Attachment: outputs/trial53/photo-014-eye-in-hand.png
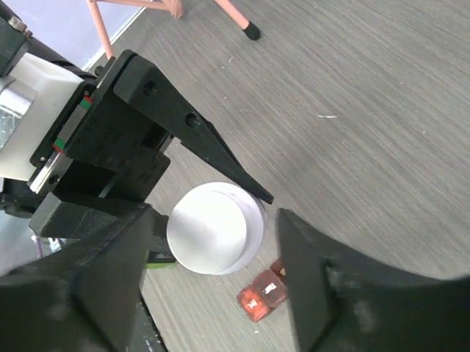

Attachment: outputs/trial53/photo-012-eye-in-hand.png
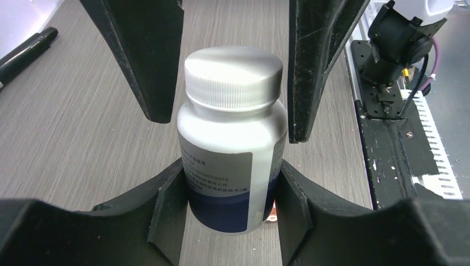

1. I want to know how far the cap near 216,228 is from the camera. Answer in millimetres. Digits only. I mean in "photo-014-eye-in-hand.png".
147
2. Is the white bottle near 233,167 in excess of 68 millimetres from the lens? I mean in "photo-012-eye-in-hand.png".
yes
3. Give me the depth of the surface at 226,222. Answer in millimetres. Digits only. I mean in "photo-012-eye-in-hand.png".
119
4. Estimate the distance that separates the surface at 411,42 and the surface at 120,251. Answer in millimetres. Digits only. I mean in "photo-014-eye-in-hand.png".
445
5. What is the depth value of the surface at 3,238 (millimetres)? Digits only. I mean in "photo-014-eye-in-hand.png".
633
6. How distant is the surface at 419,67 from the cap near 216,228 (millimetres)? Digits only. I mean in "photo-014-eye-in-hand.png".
378
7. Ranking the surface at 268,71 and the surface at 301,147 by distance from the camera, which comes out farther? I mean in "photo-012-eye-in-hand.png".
surface at 301,147
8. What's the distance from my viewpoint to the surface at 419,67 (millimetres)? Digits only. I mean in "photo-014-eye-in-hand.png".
399
